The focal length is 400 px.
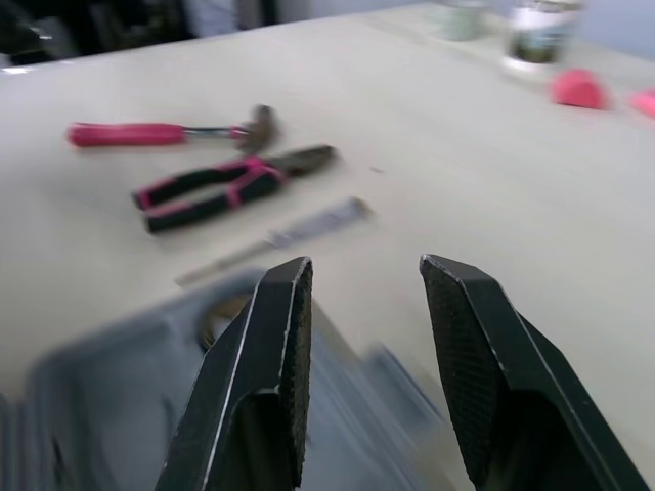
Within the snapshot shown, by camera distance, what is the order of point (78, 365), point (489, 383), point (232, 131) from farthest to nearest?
point (232, 131), point (78, 365), point (489, 383)

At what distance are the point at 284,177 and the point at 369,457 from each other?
208 millimetres

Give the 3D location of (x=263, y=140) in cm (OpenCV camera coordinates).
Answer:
(-5.7, -9.3, 35.5)

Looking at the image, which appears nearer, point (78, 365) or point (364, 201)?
point (78, 365)

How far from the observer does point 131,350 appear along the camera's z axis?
19.7 cm

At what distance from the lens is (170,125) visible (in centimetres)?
36.2

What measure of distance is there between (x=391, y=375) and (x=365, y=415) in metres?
0.021

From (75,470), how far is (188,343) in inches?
2.56

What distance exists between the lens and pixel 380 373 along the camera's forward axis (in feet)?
0.600

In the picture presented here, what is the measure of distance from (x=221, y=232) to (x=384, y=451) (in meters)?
0.177

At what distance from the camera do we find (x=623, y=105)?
16.52 inches

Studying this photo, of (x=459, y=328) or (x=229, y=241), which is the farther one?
(x=229, y=241)

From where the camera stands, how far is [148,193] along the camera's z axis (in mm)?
284

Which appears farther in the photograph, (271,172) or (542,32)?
(542,32)

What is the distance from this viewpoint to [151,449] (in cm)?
16.6

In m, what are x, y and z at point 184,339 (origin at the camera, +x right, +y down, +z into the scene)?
(-0.071, 0.046, 0.200)

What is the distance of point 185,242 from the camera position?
271 millimetres

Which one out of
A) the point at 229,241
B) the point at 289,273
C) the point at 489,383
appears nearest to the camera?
the point at 489,383

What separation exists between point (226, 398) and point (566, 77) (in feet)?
1.603

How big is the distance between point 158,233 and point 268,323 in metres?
0.239

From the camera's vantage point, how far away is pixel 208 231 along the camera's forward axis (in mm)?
279

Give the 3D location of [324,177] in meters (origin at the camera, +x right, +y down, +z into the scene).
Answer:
(-0.003, -0.055, 0.324)

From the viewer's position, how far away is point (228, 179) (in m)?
0.305
